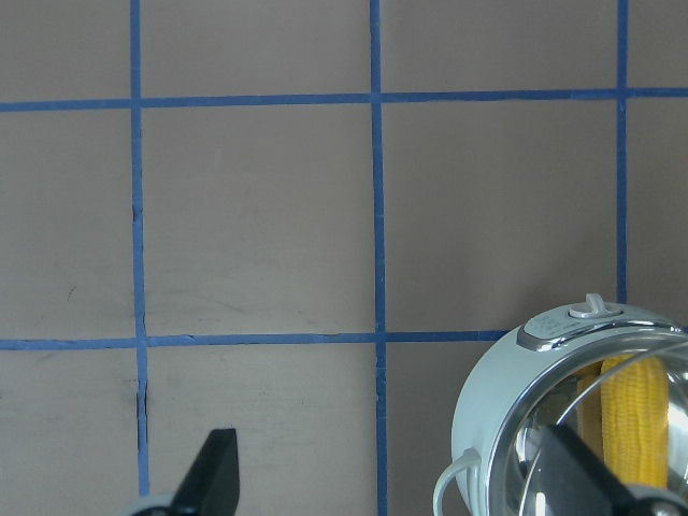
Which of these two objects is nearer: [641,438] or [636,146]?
[641,438]

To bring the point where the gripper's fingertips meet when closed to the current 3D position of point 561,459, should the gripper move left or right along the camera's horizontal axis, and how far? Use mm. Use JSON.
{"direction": "right", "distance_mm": 44}

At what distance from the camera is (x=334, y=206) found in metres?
0.494

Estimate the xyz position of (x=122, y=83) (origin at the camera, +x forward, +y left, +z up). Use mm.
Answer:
(494, 226, 173)

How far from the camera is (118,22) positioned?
493 millimetres

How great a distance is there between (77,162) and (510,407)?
0.459 m

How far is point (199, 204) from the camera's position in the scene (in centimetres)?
49.5

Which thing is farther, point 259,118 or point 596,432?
point 259,118

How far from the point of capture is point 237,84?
1.618ft

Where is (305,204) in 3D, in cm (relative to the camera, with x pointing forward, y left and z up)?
(49.4, 4.3, 5.2)

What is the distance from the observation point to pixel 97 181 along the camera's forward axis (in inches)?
19.53

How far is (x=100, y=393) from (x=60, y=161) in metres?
0.236

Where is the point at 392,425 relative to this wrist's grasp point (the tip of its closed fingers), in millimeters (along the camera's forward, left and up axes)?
(336, -32, -109)

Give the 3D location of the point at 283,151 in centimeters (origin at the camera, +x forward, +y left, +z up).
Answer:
(49.4, 6.5, 10.5)

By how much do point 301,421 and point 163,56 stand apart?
0.389 metres

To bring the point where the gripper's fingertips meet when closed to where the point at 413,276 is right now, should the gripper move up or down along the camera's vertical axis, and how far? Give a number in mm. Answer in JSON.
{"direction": "up", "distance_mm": 39}

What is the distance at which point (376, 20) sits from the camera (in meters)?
0.491

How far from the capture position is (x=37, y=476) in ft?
1.645

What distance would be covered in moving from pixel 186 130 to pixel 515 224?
0.339 meters

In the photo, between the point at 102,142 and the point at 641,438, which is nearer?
the point at 641,438

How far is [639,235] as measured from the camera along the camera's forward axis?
49.1 cm

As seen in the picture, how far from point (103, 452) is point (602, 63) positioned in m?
0.630

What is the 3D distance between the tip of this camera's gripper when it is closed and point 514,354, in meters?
0.284

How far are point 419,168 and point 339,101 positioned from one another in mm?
104

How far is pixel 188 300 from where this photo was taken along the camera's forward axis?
497 millimetres

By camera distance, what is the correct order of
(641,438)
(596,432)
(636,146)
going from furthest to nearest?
(636,146) → (596,432) → (641,438)

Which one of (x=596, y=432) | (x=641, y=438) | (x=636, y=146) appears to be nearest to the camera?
(x=641, y=438)
